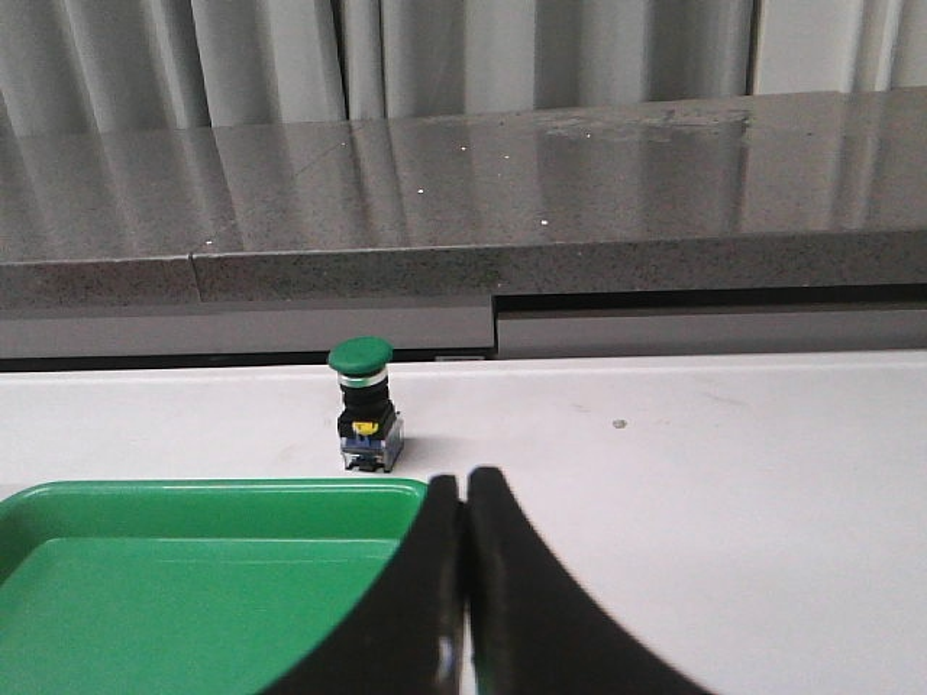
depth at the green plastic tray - 36.3 centimeters
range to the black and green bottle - 42.1 centimeters
